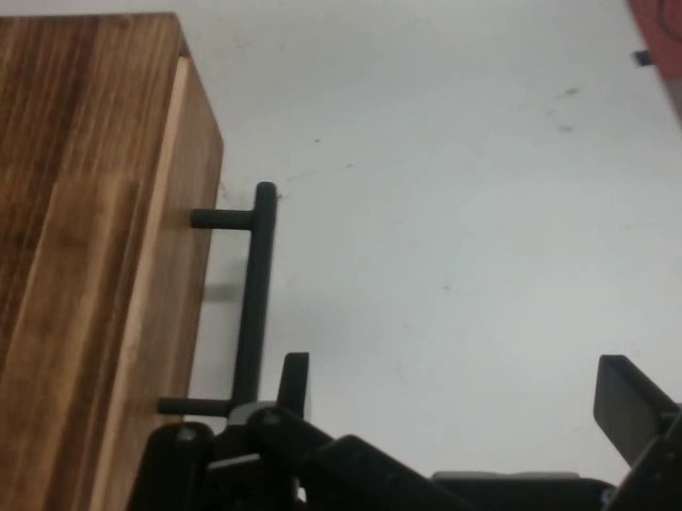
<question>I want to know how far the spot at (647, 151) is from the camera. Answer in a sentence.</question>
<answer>From where the picture was taken, the spot at (647, 151) is about 51.1 centimetres away.</answer>
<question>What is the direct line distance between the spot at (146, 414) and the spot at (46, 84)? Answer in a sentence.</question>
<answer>The Euclidean distance from the spot at (146, 414) to the spot at (46, 84) measures 20.6 centimetres.</answer>
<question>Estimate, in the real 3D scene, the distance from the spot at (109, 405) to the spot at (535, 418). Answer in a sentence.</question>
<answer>Taking depth into account, the spot at (109, 405) and the spot at (535, 418) are 26.4 centimetres apart.</answer>
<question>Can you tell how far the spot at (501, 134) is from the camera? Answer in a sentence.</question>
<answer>The spot at (501, 134) is at a depth of 52.6 centimetres.</answer>
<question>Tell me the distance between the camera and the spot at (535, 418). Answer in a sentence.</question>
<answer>The spot at (535, 418) lies at roughly 42.2 centimetres from the camera.</answer>
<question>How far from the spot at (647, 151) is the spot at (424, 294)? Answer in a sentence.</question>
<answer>The spot at (424, 294) and the spot at (647, 151) are 21.6 centimetres apart.</answer>
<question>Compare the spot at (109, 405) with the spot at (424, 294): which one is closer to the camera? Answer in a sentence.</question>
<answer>Between the spot at (424, 294) and the spot at (109, 405), the nearer to the camera turns out to be the spot at (109, 405).</answer>
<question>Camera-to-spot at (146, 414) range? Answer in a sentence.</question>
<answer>The z-distance from the camera to the spot at (146, 414) is 34.9 centimetres.</answer>
